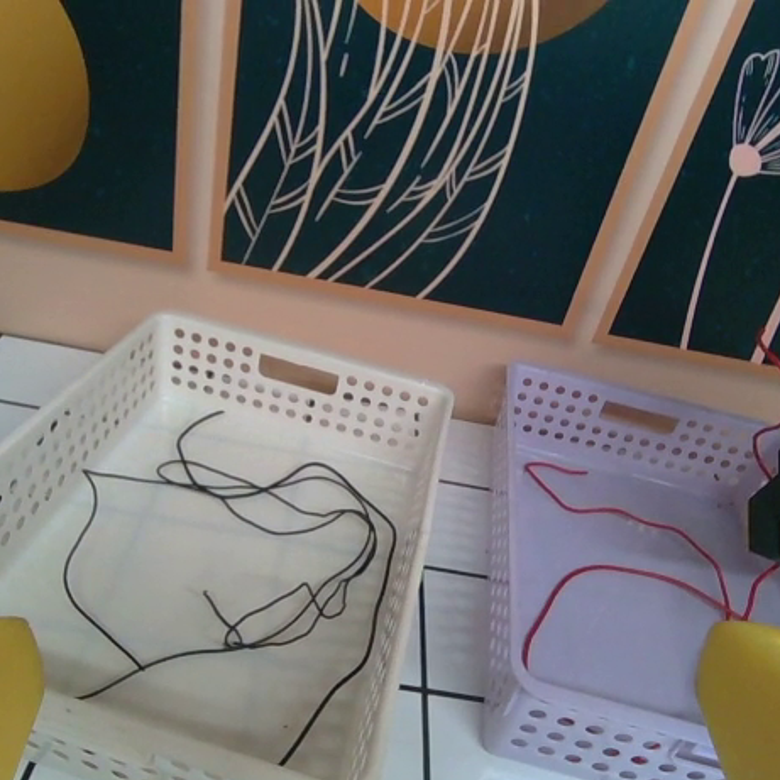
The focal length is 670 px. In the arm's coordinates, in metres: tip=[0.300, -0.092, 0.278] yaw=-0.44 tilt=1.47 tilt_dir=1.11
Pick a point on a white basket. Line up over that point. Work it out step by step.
White basket: pixel (195, 748)
Where the gripper would land: below the picture
Gap right in the picture ≈ -0.031 m
Gap up in the picture ≈ 0.091 m
Picture right, in the arm's axes = (cos(yaw), sin(yaw)) = (cos(-0.44), sin(-0.44)) = (0.905, -0.426)
Picture up, in the arm's axes = (-sin(yaw), cos(yaw)) = (0.426, 0.905)
Move = gap right · picture right + gap up · picture up = -0.031 · (0.905, -0.426) + 0.091 · (0.426, 0.905) = (0.011, 0.096) m
Target = tip + move = (0.300, -0.092) + (0.011, 0.096) = (0.311, 0.004) m
Length of the move = √(0.011² + 0.096²) = 0.097 m
Lined up already (within 0.02 m)? 0.097 ≥ 0.02, so no
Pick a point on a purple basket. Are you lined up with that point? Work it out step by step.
Purple basket: pixel (604, 711)
Where the gripper would land: below the picture
Gap right in the picture ≈ 0.157 m
Gap up in the picture ≈ 0.130 m
Picture right, in the arm's axes = (cos(yaw), sin(yaw)) = (cos(-0.44), sin(-0.44)) = (0.905, -0.426)
Picture up, in the arm's axes = (-sin(yaw), cos(yaw)) = (0.426, 0.905)
Move = gap right · picture right + gap up · picture up = 0.157 · (0.905, -0.426) + 0.130 · (0.426, 0.905) = (0.197, 0.051) m
Target = tip + move = (0.300, -0.092) + (0.197, 0.051) = (0.497, -0.041) m
Length of the move = √(0.197² + 0.051²) = 0.203 m
Lined up (within 0.02 m)? 0.203 ≥ 0.02, so no
